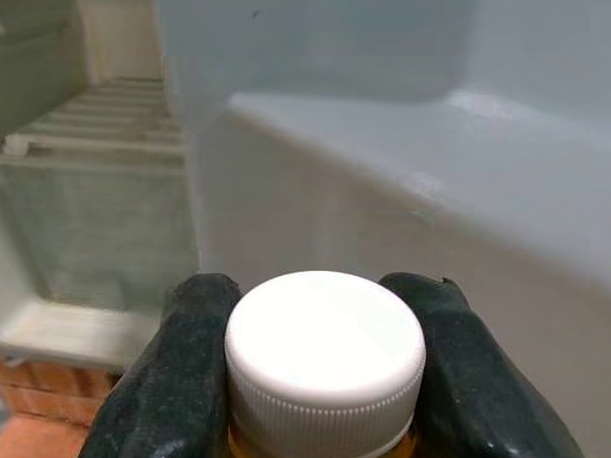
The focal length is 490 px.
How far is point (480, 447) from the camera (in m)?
0.056
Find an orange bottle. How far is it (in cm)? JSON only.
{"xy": [326, 348], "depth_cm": 6.6}
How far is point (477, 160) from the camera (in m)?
0.169
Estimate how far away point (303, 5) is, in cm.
22.8
